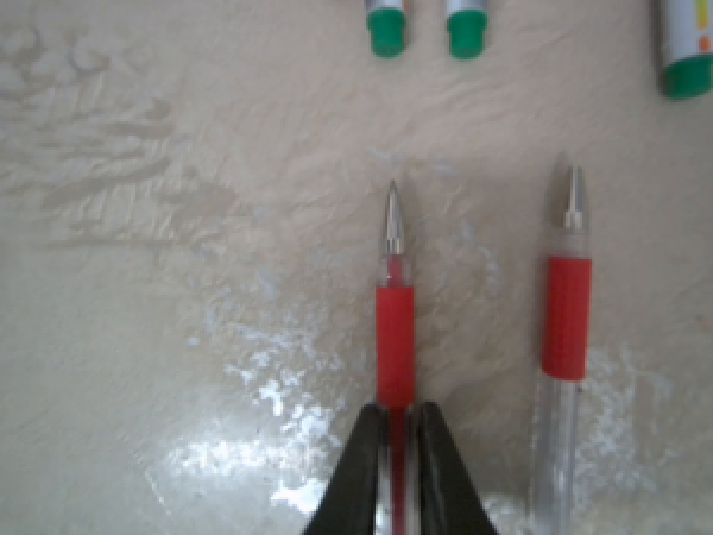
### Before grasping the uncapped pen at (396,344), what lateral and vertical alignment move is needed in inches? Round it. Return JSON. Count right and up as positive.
{"right_in": 0, "up_in": 1}

